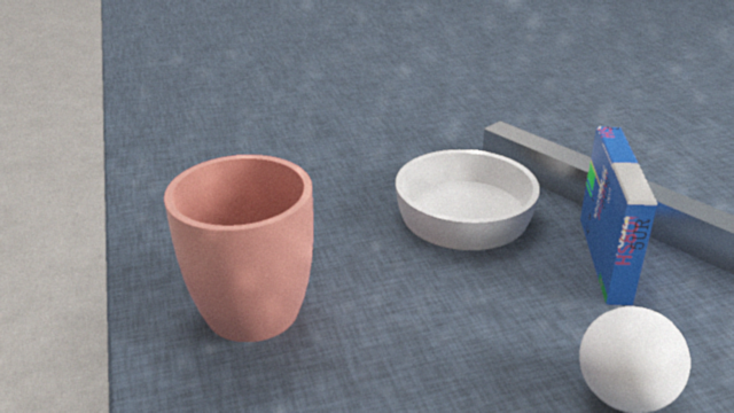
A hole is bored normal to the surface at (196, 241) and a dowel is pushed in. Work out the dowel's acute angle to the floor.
roughly 0 degrees
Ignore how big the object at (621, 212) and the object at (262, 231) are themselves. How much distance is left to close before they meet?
roughly 133 mm
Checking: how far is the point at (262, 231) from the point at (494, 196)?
roughly 177 mm
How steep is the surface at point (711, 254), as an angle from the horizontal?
roughly 90 degrees
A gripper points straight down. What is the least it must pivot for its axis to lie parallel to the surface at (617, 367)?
roughly 27 degrees
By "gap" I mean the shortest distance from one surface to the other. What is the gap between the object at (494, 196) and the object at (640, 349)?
roughly 85 mm
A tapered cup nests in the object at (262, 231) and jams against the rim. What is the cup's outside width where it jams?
roughly 54 mm
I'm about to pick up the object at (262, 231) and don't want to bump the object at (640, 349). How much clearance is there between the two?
roughly 116 mm
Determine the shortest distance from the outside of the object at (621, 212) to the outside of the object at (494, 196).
roughly 24 mm
